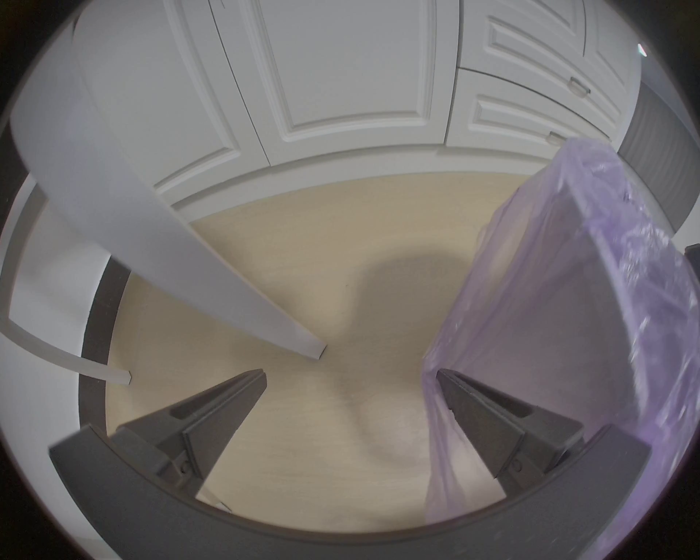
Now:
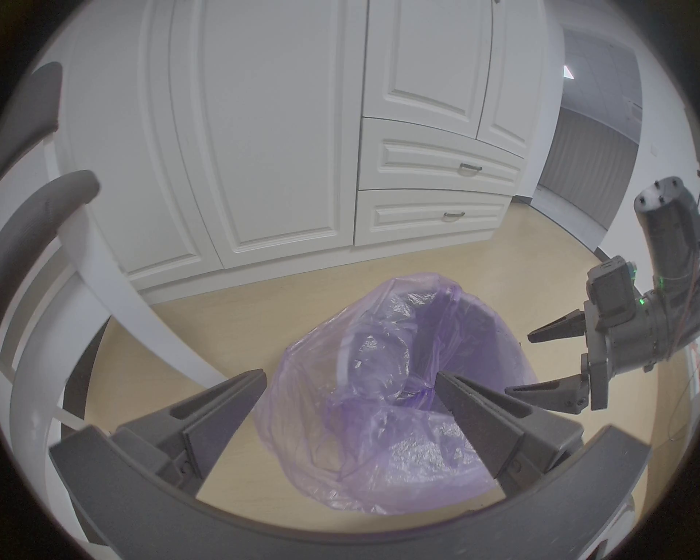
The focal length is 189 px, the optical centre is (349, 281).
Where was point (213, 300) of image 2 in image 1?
[256, 210]
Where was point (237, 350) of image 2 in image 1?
[284, 267]
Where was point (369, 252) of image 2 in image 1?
[460, 160]
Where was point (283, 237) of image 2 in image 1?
[353, 119]
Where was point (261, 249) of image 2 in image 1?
[322, 136]
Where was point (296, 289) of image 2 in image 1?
[365, 195]
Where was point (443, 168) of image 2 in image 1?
[554, 74]
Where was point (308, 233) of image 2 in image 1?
[388, 118]
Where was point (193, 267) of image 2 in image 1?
[230, 166]
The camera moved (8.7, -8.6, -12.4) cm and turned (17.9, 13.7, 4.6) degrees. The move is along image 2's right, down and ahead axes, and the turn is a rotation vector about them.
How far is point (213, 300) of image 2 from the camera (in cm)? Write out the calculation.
Match in image 1: (256, 210)
Lens distortion: too large to triangulate
Depth by eye ≈ 51.5 cm
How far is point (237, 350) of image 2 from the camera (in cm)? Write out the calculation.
Match in image 1: (284, 267)
Lens distortion: too large to triangulate
Depth by eye ≈ 41.1 cm
